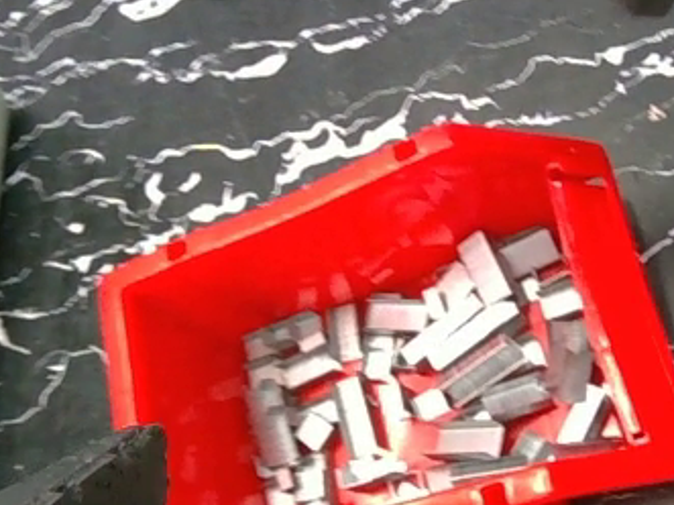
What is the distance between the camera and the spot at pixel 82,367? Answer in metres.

The camera is 0.421 metres from the spot at pixel 82,367.

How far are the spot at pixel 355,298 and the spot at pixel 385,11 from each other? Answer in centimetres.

13.9 centimetres

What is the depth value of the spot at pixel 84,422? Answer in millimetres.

Roughly 409 millimetres.

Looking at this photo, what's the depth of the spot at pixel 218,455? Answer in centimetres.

Maybe 33.2 centimetres.

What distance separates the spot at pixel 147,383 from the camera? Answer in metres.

Close to 0.312 metres.

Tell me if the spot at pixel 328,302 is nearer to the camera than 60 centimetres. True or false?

True.

